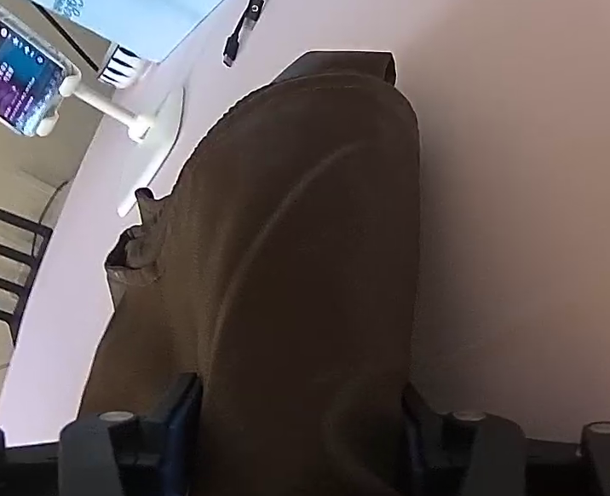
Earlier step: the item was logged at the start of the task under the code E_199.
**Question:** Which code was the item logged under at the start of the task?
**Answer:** E_199

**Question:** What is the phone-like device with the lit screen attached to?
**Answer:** It is held on a white stand that rests on the table.

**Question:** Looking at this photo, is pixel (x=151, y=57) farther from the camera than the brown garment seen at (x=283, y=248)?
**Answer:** Yes

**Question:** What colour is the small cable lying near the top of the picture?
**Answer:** The cable is black.

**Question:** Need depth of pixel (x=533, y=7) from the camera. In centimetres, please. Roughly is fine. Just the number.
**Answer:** 19

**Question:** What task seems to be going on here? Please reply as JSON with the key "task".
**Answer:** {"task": "handling a piece of fabric on a table, possibly to fold or arrange it"}

